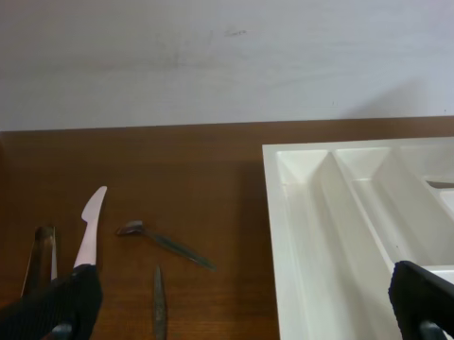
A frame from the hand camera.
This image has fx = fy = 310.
Query: How far is the knife at 86,256 displaced sideways from the gripper fingers? Use a full sentence.
Result: The lateral move that lines the hand up with the knife at 86,256 is 173 mm left.
Query: Would moving the gripper 92 mm in its pointing direction leave it still before the shiny metal utensil at 134,228? Yes or no?
Result: yes
Query: How far away from the viewer does the knife at 86,256 sit? Tell me briefly.
Result: The camera depth at the knife at 86,256 is 327 mm.
